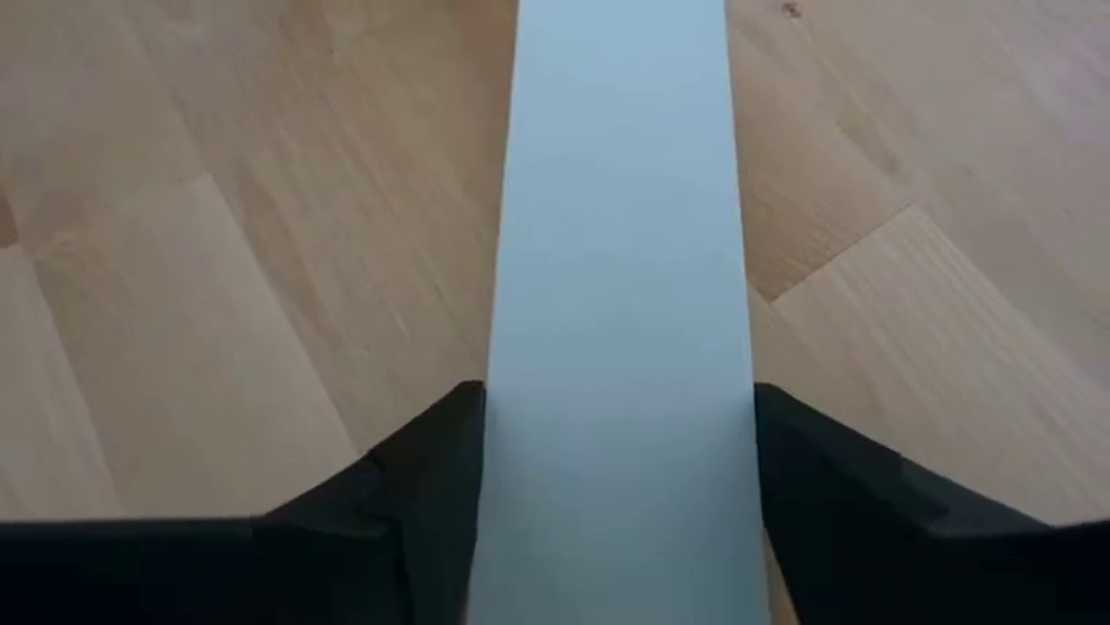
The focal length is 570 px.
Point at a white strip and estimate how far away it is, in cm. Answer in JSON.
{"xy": [618, 519], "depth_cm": 9.6}
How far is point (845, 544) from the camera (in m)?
0.072
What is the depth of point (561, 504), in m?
0.097
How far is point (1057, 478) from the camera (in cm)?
9.8
